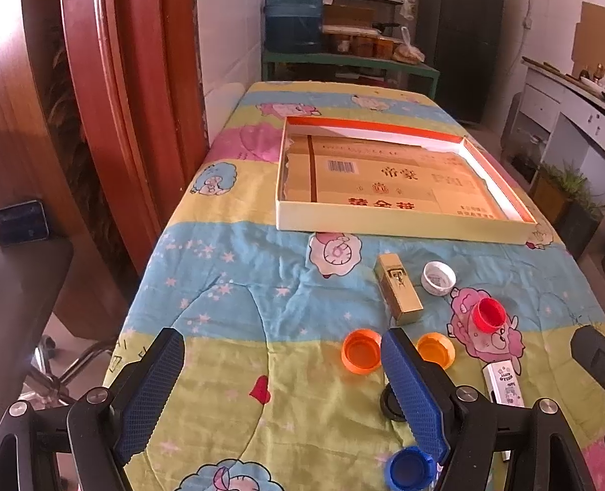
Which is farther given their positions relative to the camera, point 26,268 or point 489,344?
point 26,268

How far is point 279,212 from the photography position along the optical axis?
10.88 inches

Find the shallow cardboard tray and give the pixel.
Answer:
[395,223]

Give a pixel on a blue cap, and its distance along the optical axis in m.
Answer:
[410,468], 0.137 m

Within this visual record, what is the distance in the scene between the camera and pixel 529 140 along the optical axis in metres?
1.33

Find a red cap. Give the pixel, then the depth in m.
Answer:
[489,315], 0.226 m

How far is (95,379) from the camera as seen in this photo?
0.60m

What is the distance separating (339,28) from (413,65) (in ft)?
1.24

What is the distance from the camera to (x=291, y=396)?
178mm

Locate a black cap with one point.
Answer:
[391,406]

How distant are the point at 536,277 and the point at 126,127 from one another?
1.641 ft

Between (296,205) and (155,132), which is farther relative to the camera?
(155,132)

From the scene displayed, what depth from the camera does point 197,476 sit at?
133mm

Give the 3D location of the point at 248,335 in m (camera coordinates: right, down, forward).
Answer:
(-0.038, 0.064, 0.209)

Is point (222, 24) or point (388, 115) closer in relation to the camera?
point (222, 24)

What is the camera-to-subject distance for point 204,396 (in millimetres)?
171

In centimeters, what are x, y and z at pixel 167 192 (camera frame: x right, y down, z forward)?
(-18.0, -7.1, 38.0)

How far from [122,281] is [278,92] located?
540 millimetres

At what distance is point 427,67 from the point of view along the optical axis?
1.19 m

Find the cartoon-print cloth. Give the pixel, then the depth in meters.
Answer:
[241,287], 0.240 meters

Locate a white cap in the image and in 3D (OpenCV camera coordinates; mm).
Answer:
(438,278), at (121, 29, 253)

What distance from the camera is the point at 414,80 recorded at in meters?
2.15

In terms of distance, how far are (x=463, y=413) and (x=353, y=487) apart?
0.392 feet
